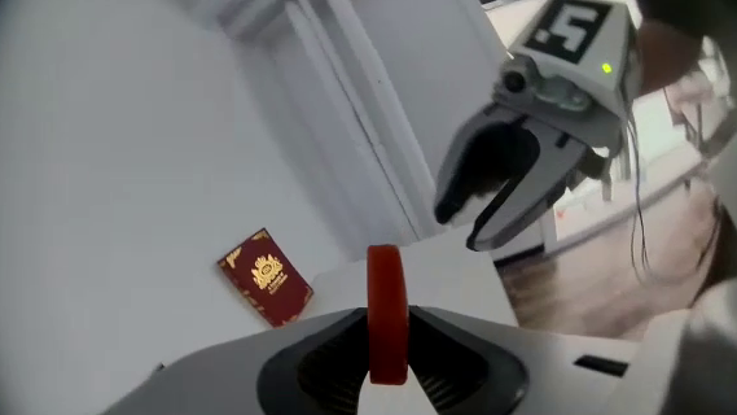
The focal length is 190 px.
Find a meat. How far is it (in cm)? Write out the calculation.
Position in the image: (386, 308)
Edges: (367, 315), (408, 314)
Size in pixels = √((408 - 367)² + (315 - 314)²) = 41 px
Real size ≈ 2.0 cm
Depth = focal length · real size / size in pixels = 190 · 2.0 / 41 = 9.3 cm
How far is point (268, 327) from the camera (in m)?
0.477
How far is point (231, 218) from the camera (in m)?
0.506
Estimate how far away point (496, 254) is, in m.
1.162
